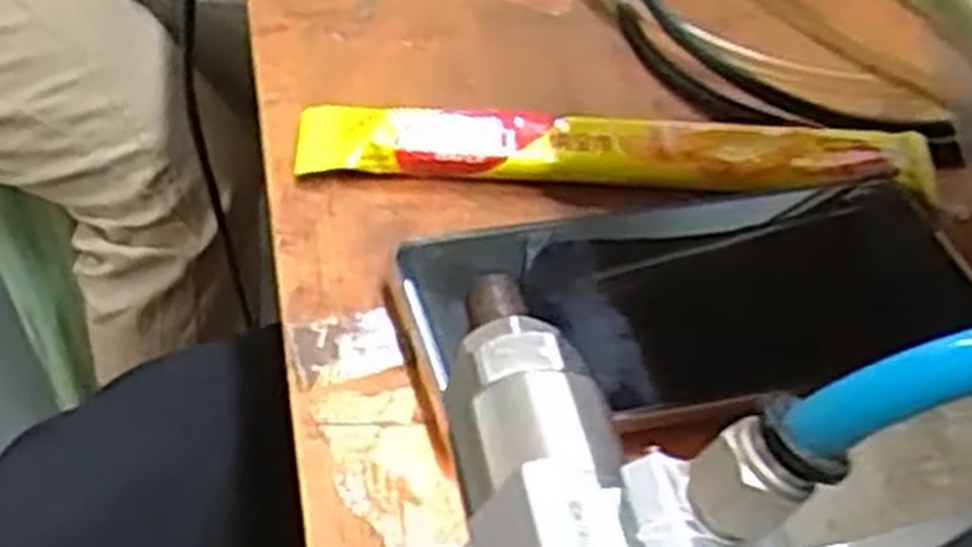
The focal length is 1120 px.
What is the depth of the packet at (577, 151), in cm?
35.3
